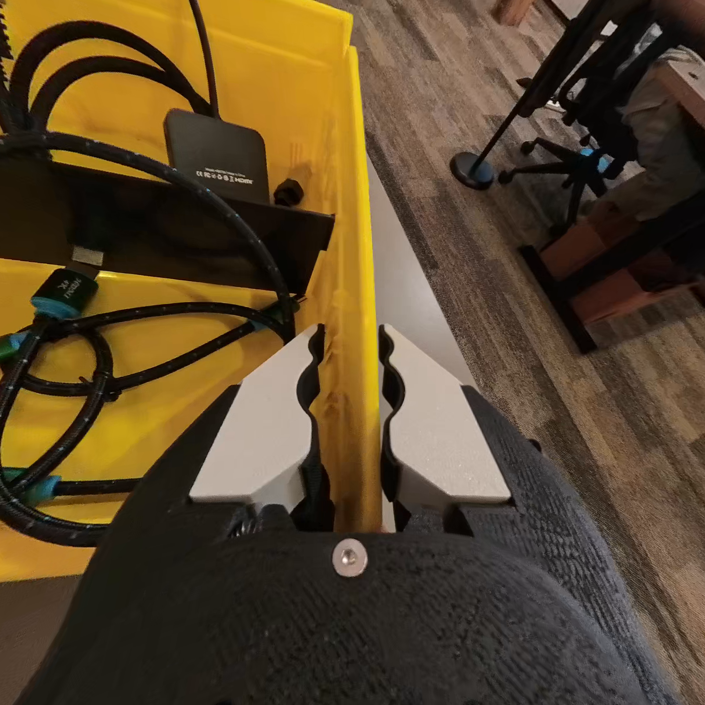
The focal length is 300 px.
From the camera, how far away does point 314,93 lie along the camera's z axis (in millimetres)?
208

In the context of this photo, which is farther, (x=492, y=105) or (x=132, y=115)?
(x=492, y=105)

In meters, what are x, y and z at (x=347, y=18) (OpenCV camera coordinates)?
(-0.003, -0.202, 0.179)

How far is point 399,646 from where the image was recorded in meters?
0.041

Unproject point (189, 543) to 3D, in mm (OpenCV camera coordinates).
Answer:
(-31, 36, 56)

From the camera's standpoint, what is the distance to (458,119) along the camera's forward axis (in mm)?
1705

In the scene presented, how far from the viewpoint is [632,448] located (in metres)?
1.156

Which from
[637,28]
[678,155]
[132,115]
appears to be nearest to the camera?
[132,115]

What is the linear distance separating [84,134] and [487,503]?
1.078ft

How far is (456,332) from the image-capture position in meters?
1.157

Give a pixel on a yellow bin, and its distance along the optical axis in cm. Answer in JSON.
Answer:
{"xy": [343, 228], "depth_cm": 14.4}

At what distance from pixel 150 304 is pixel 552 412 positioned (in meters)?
1.322

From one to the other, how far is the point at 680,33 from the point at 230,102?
5.242 ft

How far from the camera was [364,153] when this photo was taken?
0.469 feet

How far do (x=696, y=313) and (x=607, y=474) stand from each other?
122.9 centimetres

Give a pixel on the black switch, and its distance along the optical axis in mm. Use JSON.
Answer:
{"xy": [217, 156], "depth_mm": 175}

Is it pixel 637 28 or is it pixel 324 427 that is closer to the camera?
pixel 324 427

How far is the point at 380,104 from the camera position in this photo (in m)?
1.582

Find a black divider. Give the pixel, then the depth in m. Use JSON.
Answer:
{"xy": [191, 236], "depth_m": 0.158}

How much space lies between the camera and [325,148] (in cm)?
19.9
